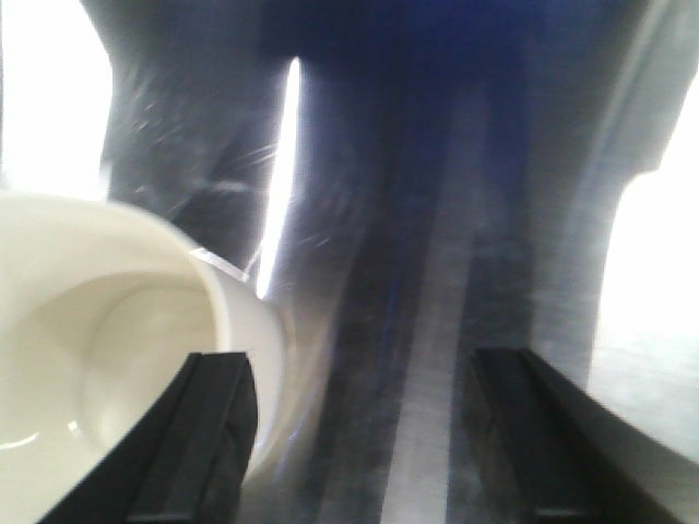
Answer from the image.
### When you look at this photo, can you tell me which of the two, point (224,472) or the bench located at (436,164), is positioned farther away from the camera that took it? Use a full sentence.
Of the pair point (224,472) and the bench located at (436,164), the one farther out is the bench located at (436,164).

### How far is the white bin located at (98,359) from where the picture was taken? (in centimetres) Roughly is fine. Use a full sentence.
In this image, the depth of the white bin located at (98,359) is roughly 28 cm.

### i need the depth for point (438,45)
(in centimetres) Roughly is fine. Tell me briefly.
The depth of point (438,45) is 31 cm.

